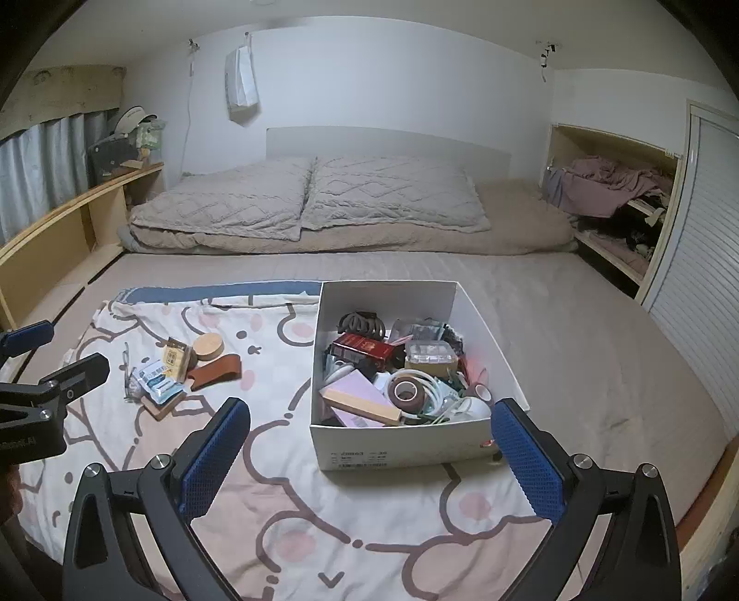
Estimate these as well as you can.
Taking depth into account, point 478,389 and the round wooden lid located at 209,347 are 18.0 in apart.
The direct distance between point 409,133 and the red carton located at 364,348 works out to 38.9 in.
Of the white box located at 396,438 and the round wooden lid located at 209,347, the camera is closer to the white box.
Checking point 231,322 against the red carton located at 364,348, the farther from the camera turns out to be point 231,322.
